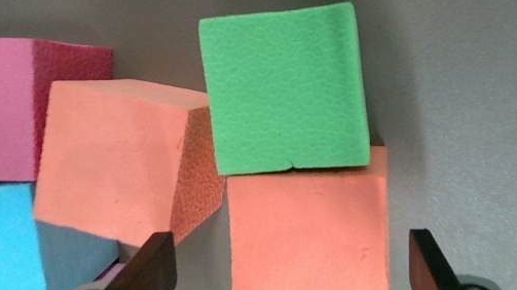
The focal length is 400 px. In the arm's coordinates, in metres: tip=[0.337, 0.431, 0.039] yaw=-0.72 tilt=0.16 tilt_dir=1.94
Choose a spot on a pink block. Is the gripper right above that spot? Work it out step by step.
Pink block: pixel (308, 231)
Spot straight below the gripper: (292, 234)
Error right in the picture ~ 0.009 m
Error up in the picture ~ 0.008 m
Picture right, in the arm's axes = (cos(yaw), sin(yaw)) = (cos(-0.72), sin(-0.72)) = (0.752, -0.659)
Picture up, in the arm's axes = (-sin(yaw), cos(yaw)) = (0.659, 0.752)
Move = error right * picture right + error up * picture up = 0.009 * (0.752, -0.659) + 0.008 * (0.659, 0.752) = (0.012, 0.000) m
Target = tip + move = (0.337, 0.431) + (0.012, 0.000) = (0.349, 0.431) m
Length of the move = sqrt(0.012**2 + 0.000**2) = 0.012 m
Lined up (within 0.02 m)? 0.012 < 0.02, so yes
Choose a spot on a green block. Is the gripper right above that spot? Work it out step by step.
Green block: pixel (283, 72)
Spot straight below the gripper: (292, 234)
Error right in the picture ~ 0.002 m
Error up in the picture ~ 0.067 m
Picture right, in the arm's axes = (cos(yaw), sin(yaw)) = (cos(-0.72), sin(-0.72)) = (0.752, -0.659)
Picture up, in the arm's axes = (-sin(yaw), cos(yaw)) = (0.659, 0.752)
Move = error right * picture right + error up * picture up = 0.002 * (0.752, -0.659) + 0.067 * (0.659, 0.752) = (0.046, 0.049) m
Target = tip + move = (0.337, 0.431) + (0.046, 0.049) = (0.383, 0.480) m
Length of the move = sqrt(0.046**2 + 0.049**2) = 0.067 m
Lined up (within 0.02 m)? 0.067 >= 0.02, so no
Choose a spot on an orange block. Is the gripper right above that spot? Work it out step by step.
Orange block: pixel (127, 166)
Spot straight below the gripper: (292, 234)
Error right in the picture ~ -0.060 m
Error up in the picture ~ 0.032 m
Picture right, in the arm's axes = (cos(yaw), sin(yaw)) = (cos(-0.72), sin(-0.72)) = (0.752, -0.659)
Picture up, in the arm's axes = (-sin(yaw), cos(yaw)) = (0.659, 0.752)
Move = error right * picture right + error up * picture up = -0.060 * (0.752, -0.659) + 0.032 * (0.659, 0.752) = (-0.024, 0.064) m
Target = tip + move = (0.337, 0.431) + (-0.024, 0.064) = (0.313, 0.495) m
Length of the move = sqrt((-0.024)**2 + 0.064**2) = 0.068 m
Lined up (within 0.02 m)? 0.068 >= 0.02, so no
